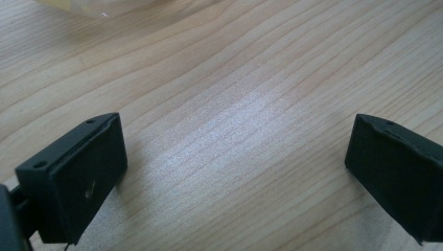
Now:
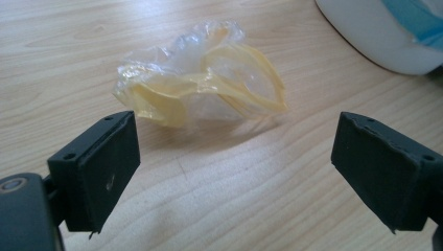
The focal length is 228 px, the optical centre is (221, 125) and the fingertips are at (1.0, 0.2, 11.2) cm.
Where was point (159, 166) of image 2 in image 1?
[53, 66]
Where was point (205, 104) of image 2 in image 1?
out of view
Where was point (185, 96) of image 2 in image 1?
out of view
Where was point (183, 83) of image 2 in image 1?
out of view
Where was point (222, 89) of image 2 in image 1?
out of view
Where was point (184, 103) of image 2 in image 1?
out of view
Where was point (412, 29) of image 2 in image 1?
out of view
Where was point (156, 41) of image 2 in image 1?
out of view
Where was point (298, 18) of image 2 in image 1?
out of view
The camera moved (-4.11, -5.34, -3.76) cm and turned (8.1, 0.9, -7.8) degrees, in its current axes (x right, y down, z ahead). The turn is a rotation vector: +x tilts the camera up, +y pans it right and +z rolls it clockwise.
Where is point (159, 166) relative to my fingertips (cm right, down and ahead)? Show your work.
Same point in image 1: (53, 66)
Lens distortion: small
With the camera's turn undone = (53, 66) rotated by (-8.1, -0.9, 7.8) degrees = (60, 77)
Parallax in x = 60 - 159 = -99 px
Pixels from centre = 60 - 221 = -161 px
Depth = (focal length * move right - pixels from centre * move ahead) / parallax = (228 * (-4.11) - (-161) * (-3.76)) / (-99) = (-937.08 - 605.36) / (-99) = -1542.44 / (-99) = 15.6 cm
Right of the camera = (x - centre x) * depth / focal length = (159 - 221) * 15.6 / 228 = -4.2 cm
Down from the camera = (y - centre y) * depth / focal length = (166 - 125) * 15.6 / 228 = 2.8 cm
Offset = (right, down, depth) - fingertips = (-4.2, 2.8, 15.6) - (1.0, 0.2, 11.2) = (-5.2, 2.6, 4.4) cm
Would the fingertips close on that exact spot? no
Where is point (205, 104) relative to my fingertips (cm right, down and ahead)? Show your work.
Same point in image 1: out of view, so can't triangulate
Depth ≈ 14.8 cm
Right of the camera = (x - centre x) * depth / focal length = (205 - 221) * 14.8 / 228 = -1.0 cm
Down from the camera = (y - centre y) * depth / focal length = (104 - 125) * 14.8 / 228 = -1.4 cm
Offset = (right, down, depth) - fingertips = (-1.0, -1.4, 14.8) - (1.0, 0.2, 11.2) = (-2.0, -1.6, 3.6) cm
Would the fingertips close on that exact spot? no
